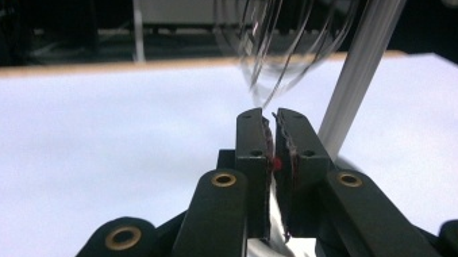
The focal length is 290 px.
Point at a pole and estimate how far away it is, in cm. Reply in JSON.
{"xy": [366, 57], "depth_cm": 17.1}
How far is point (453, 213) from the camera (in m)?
0.27
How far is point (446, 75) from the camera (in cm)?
54.0
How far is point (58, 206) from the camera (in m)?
0.21
